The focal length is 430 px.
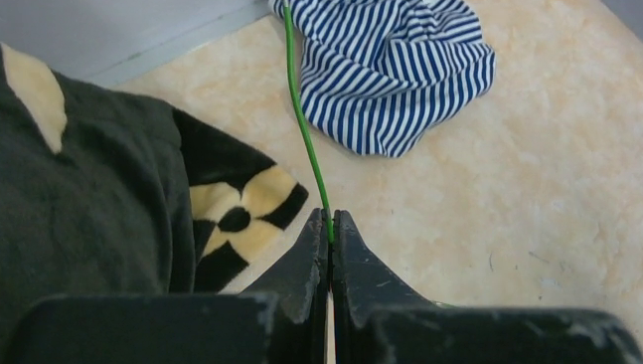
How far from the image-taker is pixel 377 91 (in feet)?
1.327

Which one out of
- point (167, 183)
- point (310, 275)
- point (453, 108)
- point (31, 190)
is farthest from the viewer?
point (453, 108)

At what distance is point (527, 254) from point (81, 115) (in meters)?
0.402

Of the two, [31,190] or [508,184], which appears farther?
[508,184]

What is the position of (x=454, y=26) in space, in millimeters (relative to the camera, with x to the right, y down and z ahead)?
(143, -166, 448)

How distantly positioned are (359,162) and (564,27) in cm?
36.5

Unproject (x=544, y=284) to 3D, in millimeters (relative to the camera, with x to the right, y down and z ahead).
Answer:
(218, 101, 417)

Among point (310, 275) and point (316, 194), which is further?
point (316, 194)

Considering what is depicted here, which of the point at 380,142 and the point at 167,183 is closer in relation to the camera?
the point at 167,183

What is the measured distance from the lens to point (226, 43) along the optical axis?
17.07 inches

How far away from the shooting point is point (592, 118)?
1.656 feet

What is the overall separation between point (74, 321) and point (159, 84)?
0.407 m

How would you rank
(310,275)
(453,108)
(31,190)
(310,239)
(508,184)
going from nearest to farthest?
(310,275) < (310,239) < (31,190) < (453,108) < (508,184)

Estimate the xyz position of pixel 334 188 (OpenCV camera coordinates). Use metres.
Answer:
(0.012, 0.006, 0.405)

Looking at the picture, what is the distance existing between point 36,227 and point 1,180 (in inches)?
0.87

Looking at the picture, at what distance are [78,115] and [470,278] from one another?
13.60 inches

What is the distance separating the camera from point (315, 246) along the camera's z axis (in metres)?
0.109

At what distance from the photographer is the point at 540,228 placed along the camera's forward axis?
0.438 metres

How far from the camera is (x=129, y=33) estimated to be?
407 mm

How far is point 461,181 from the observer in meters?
0.437

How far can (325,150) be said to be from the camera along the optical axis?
16.36 inches

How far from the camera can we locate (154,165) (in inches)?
11.45

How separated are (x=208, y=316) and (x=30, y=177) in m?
0.193
